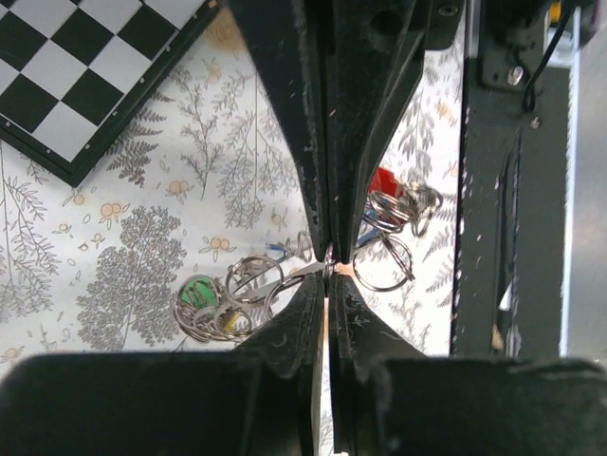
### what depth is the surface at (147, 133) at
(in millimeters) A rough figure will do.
373 mm

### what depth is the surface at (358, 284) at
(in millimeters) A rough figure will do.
387 mm

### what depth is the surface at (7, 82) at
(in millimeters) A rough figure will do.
344 mm

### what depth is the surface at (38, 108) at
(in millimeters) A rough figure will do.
345 mm

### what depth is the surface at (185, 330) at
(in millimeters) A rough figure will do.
369 mm

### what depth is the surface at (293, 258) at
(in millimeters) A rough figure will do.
382 mm

